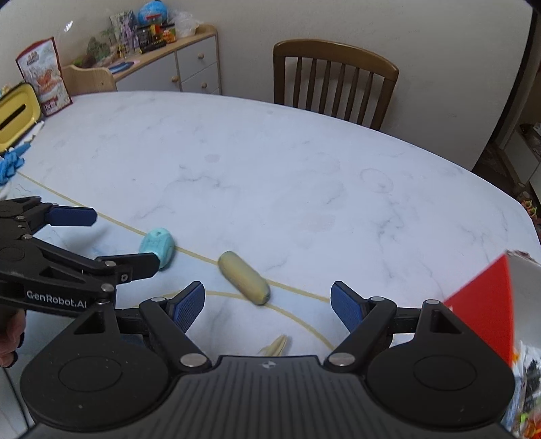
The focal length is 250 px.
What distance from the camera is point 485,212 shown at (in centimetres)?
26.7

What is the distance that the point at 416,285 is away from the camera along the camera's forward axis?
207 millimetres

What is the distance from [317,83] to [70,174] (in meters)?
0.873

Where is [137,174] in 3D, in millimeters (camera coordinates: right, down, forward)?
(-169, -66, 292)

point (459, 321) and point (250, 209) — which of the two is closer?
point (459, 321)

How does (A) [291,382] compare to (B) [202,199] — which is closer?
(A) [291,382]

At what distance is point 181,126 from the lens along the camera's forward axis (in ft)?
1.178

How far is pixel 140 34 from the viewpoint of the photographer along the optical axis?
2.157ft

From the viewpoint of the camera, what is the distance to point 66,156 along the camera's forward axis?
33.0 cm

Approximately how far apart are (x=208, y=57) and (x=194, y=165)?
0.848 meters

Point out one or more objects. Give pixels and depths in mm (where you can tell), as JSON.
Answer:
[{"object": "yellow case", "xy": [15, 117]}, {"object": "red box", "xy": [484, 311]}, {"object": "small pale scrap", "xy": [276, 346], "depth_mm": 177}, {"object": "cylinder", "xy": [244, 278], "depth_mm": 190}, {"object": "turquoise toy", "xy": [158, 247]}]

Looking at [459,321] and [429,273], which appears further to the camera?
[429,273]

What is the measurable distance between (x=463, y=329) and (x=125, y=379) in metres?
0.100

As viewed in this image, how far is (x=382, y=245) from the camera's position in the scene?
9.23 inches

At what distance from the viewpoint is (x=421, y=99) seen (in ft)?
2.599

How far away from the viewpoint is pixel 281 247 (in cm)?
23.2

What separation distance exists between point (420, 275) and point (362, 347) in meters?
0.196

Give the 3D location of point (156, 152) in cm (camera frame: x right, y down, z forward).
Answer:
(-15.7, -10.3, 32.0)
